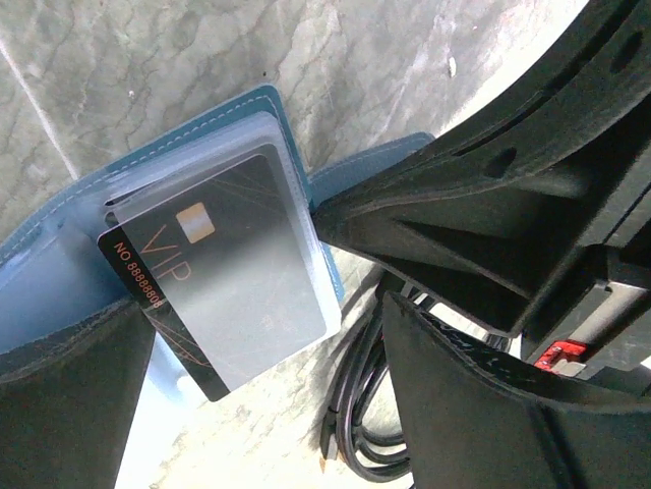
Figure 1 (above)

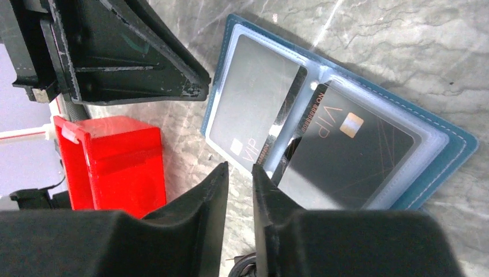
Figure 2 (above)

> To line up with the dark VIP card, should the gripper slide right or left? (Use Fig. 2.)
Right.
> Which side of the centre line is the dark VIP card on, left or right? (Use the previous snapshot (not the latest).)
Left.
